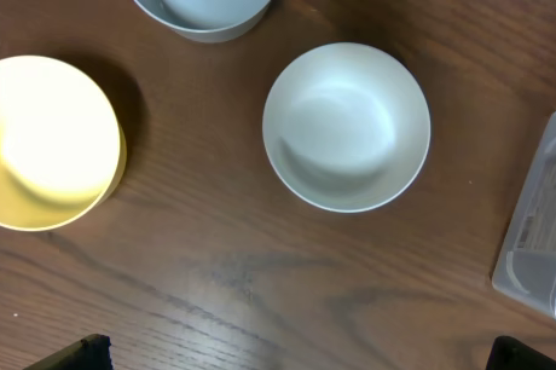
(1) Where, right or left, would the yellow bowl seen at (32, 140) be in a left-right mirrored copy of the picture?
Solution: Right.
(2) If we cropped this photo down to only its left half, would the yellow bowl seen at (32, 140) still be in it?
Solution: Yes.
